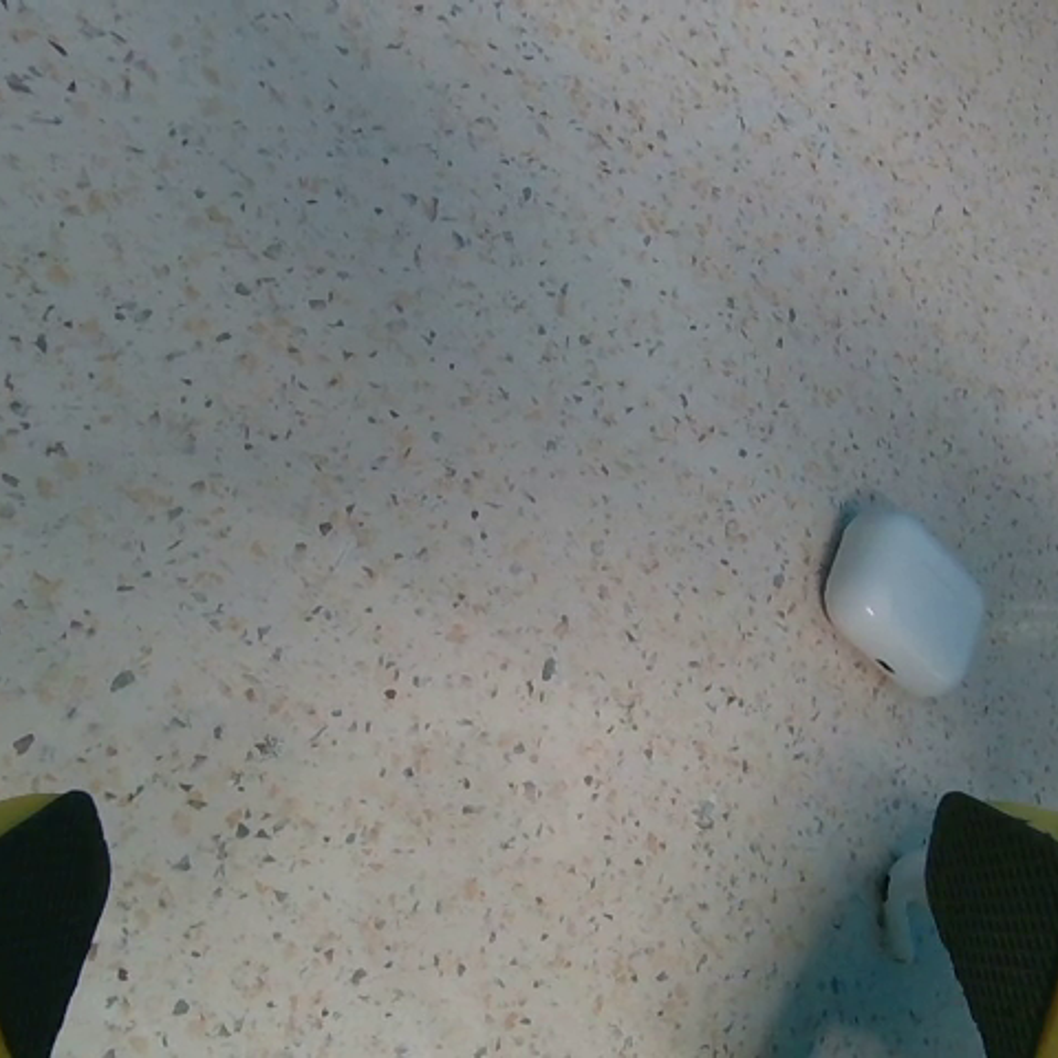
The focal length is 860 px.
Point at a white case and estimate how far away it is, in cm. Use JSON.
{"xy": [902, 600], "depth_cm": 25.1}
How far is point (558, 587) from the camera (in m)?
0.212
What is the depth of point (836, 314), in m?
0.280
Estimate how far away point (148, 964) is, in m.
0.156
